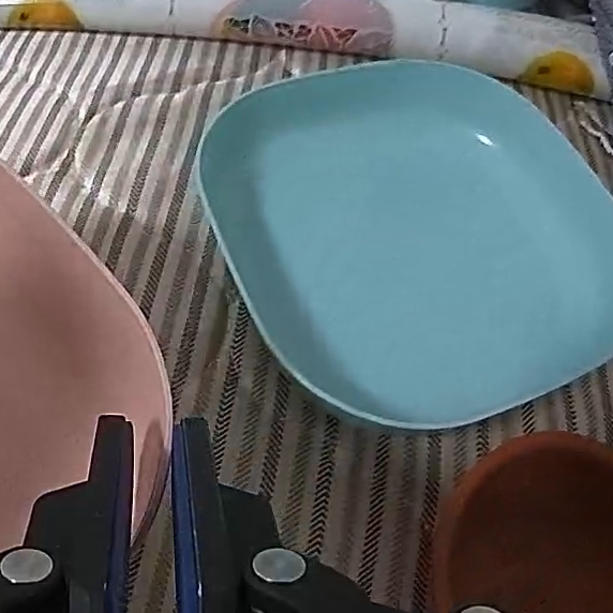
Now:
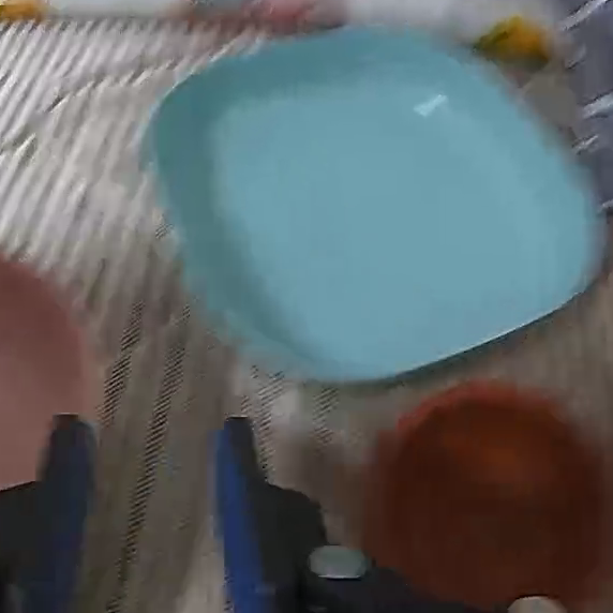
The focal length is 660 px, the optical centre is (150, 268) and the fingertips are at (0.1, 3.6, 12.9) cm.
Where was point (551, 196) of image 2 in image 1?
[601, 240]
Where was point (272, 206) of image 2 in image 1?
[322, 242]
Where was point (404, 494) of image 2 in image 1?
[467, 546]
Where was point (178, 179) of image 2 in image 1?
[223, 208]
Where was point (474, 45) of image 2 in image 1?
[515, 79]
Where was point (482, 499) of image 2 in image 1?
[539, 547]
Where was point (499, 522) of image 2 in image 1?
[555, 569]
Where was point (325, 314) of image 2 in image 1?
[379, 358]
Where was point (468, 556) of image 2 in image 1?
[524, 603]
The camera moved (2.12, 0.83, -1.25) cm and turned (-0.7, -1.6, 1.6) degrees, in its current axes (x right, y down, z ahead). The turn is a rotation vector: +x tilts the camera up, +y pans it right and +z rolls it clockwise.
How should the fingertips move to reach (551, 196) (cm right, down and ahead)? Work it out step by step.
Same point in image 1: (601, 240)
Lens distortion: too large to triangulate
Estimated depth: about 19.8 cm
Right of the camera: about 13.9 cm
Down from the camera: about -2.5 cm
From the fingertips = (right, down, depth) - fingertips = (13.9, -2.5, 19.8) - (0.1, 3.6, 12.9) = (13.8, -6.1, 6.9) cm
Between the fingers? no
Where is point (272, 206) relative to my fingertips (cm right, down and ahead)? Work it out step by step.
Same point in image 1: (322, 242)
Lens distortion: small
With the camera's turn undone = (322, 242) rotated by (0.7, 1.6, -1.6) degrees = (341, 229)
Shift in x = 341 - 272 = 69 px
Pixels from centre = 341 - 150 = 191 px
Depth = (focal length * move right - pixels from centre * move ahead) / shift = (660 * 2.12 - 191 * (-1.25)) / 69 = (1399.2 - (-238.75)) / 69 = 1637.95 / 69 = 23.7 cm
Right of the camera = (x - centre x) * depth / focal length = (272 - 150) * 23.7 / 660 = 4.4 cm
Down from the camera = (y - centre y) * depth / focal length = (206 - 268) * 23.7 / 660 = -2.2 cm
From the fingertips = (right, down, depth) - fingertips = (4.4, -2.2, 23.7) - (0.1, 3.6, 12.9) = (4.3, -5.8, 10.8) cm
Between the fingers? no
